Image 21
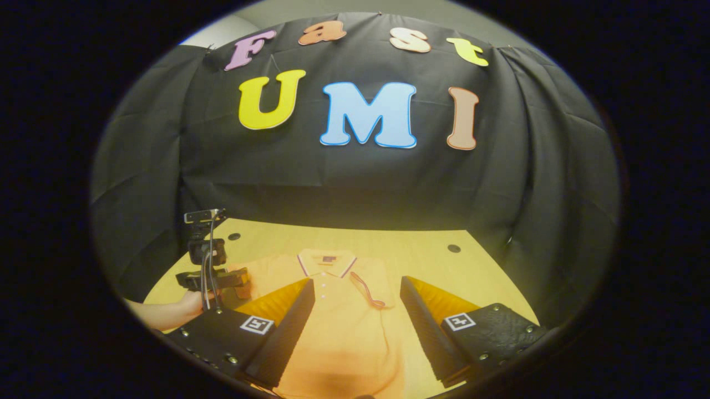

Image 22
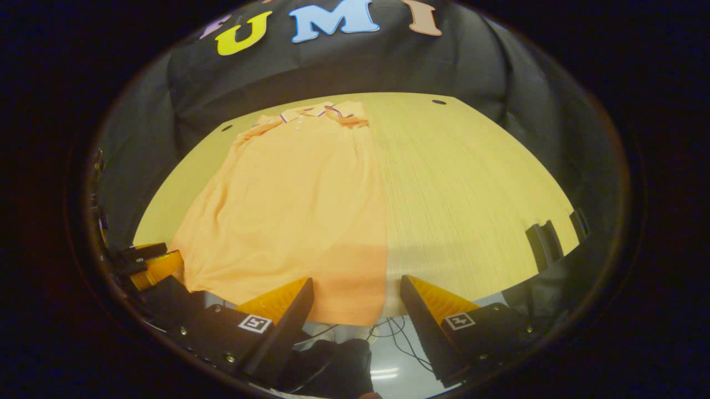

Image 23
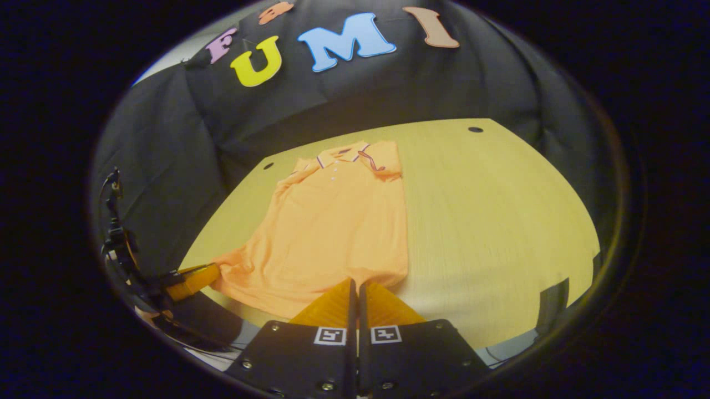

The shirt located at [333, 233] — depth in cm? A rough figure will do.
I'd say 30 centimetres.
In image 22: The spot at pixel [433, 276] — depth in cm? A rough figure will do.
Looks like 14 centimetres.
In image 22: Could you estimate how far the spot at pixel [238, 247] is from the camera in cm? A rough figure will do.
18 centimetres from the camera.
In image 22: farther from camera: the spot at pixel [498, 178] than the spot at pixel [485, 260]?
yes
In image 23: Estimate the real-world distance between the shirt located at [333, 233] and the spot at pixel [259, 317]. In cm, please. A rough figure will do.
approx 21 centimetres
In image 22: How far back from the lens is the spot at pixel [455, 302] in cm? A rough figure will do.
Approximately 9 centimetres.
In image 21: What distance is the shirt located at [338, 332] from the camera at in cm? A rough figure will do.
27 centimetres or so.
